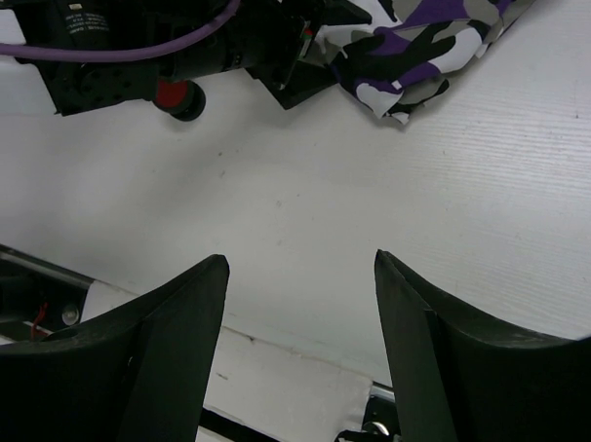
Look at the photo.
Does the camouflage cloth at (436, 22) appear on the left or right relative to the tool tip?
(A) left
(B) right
B
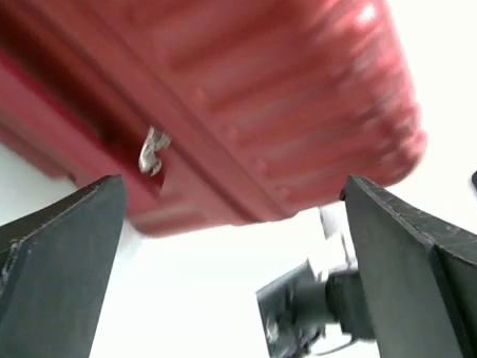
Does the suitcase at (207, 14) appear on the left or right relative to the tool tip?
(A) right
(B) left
B
